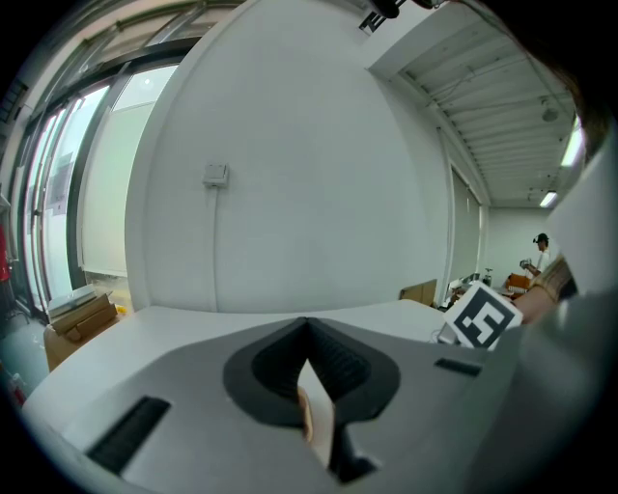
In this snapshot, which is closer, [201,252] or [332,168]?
[201,252]

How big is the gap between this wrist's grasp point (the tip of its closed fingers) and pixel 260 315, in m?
0.466

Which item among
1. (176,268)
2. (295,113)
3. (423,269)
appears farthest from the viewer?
(423,269)

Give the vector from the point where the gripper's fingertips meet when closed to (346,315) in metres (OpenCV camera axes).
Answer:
(0.136, 0.212, 0.409)

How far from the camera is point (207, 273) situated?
477 millimetres

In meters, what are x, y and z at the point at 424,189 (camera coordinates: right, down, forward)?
(0.933, -0.458, 0.947)

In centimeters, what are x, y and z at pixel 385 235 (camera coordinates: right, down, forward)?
(44.5, -5.9, 78.0)

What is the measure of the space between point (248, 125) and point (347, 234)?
2.163 ft

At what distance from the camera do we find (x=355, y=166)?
0.679 meters

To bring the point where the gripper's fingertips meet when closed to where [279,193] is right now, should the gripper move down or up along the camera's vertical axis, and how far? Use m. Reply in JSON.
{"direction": "up", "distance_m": 0.264}

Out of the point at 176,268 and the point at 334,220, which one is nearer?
the point at 176,268

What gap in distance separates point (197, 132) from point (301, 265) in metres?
0.714

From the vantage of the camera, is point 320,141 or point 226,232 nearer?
point 226,232

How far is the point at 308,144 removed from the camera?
0.581 metres

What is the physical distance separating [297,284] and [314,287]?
3.10 inches

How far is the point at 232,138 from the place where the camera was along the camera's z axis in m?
0.467

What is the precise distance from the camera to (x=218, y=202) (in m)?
0.479

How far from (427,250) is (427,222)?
0.746ft

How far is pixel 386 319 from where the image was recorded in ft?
1.544

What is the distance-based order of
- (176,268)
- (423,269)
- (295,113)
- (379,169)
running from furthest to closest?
(423,269), (379,169), (295,113), (176,268)

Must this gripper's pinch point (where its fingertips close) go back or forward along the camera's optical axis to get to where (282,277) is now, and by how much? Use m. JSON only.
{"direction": "forward", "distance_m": 0.468}

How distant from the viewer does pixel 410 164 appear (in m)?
0.867

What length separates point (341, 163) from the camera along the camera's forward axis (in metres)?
0.647

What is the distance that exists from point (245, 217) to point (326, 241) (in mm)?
352

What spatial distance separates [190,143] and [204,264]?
0.489 metres

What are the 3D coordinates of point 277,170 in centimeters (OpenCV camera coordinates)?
(-12.6, -30.9, 54.5)

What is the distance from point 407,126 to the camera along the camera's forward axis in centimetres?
85.7
